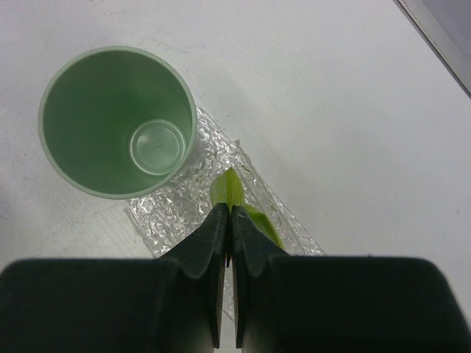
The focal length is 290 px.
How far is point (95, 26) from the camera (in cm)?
29.0
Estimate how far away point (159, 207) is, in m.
0.29
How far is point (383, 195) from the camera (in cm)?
31.0
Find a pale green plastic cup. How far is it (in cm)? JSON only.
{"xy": [118, 121], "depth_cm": 24.7}
